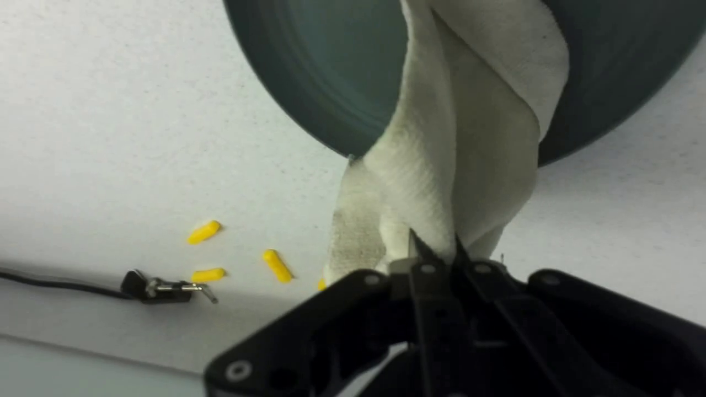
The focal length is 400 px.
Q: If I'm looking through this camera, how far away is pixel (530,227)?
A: 36.2 centimetres
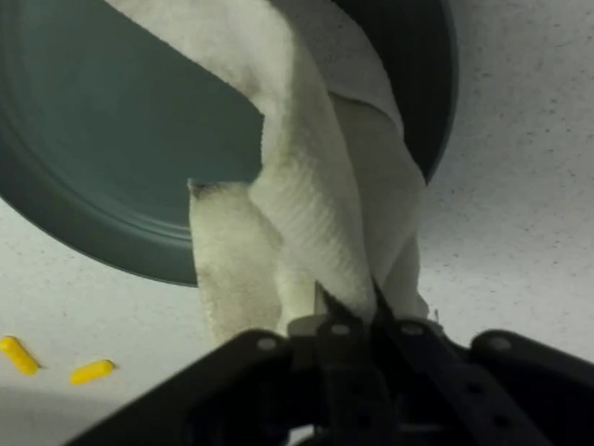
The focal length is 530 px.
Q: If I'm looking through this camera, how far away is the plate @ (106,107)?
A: 28.1 centimetres
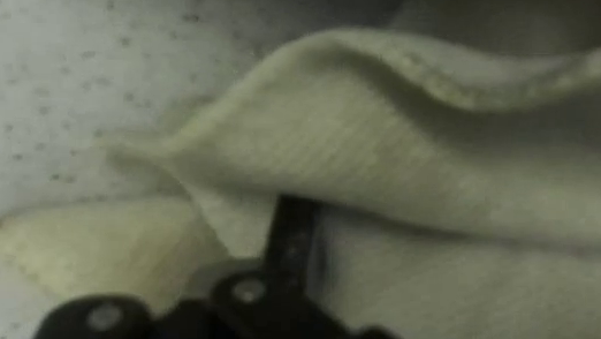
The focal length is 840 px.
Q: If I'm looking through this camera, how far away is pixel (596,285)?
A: 14.8 centimetres
